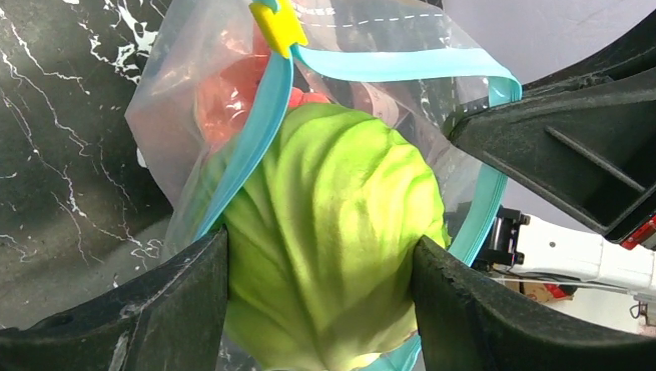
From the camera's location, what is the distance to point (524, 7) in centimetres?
64.3

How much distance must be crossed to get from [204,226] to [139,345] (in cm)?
6.2

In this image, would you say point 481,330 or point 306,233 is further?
point 306,233

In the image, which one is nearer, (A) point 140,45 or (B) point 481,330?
(B) point 481,330

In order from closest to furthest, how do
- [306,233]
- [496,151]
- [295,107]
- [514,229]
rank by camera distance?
1. [306,233]
2. [295,107]
3. [496,151]
4. [514,229]

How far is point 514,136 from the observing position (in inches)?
6.69

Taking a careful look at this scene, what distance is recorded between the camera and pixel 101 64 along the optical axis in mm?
277

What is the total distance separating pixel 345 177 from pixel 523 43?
2.147ft

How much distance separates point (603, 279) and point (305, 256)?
466 mm

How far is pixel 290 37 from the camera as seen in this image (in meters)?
0.123

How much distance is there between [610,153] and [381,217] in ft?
0.372

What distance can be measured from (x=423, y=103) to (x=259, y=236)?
89 millimetres

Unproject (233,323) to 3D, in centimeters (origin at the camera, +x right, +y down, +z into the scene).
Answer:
(-3.0, 4.5, 14.0)

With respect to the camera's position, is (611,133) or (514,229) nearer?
(611,133)

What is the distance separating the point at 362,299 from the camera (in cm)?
12.7

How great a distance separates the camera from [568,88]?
0.174 meters

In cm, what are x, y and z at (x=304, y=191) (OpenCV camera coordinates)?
(-0.7, 0.2, 12.7)

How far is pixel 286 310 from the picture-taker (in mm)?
130

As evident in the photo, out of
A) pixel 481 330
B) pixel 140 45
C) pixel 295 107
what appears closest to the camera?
pixel 481 330

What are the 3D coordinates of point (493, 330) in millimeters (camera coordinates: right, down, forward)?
(28, 25, 74)

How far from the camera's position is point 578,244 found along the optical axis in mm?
481

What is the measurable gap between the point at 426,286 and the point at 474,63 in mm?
84

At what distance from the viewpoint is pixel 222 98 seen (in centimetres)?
17.0
